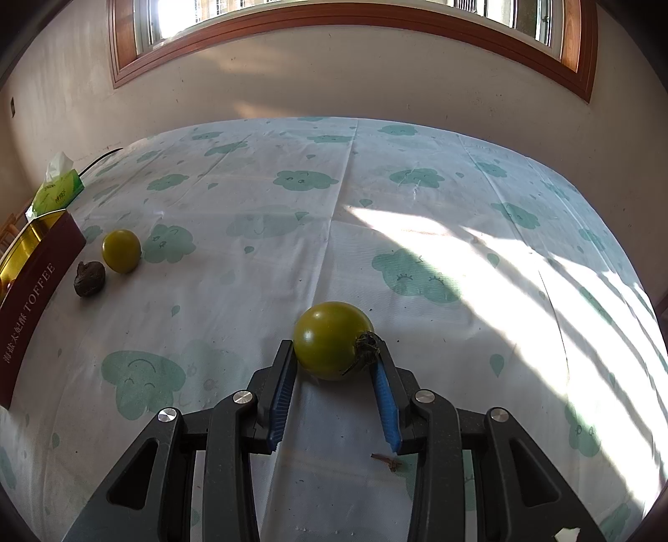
Between the point at x=301, y=389 and the point at x=475, y=224, which is at greater depth?
Answer:
The point at x=475, y=224.
What's the distance from my viewpoint to the point at x=385, y=171? Round it.
Answer:
10 in.
Who is nearer to the camera, the point at x=308, y=491 or the point at x=194, y=200?
Answer:
The point at x=308, y=491.
Estimate how far from the lens the point at x=319, y=406 is. Round it.
Answer:
4 in.
What depth does the camera see the point at x=360, y=495 at? Round it.
Answer:
3 in.
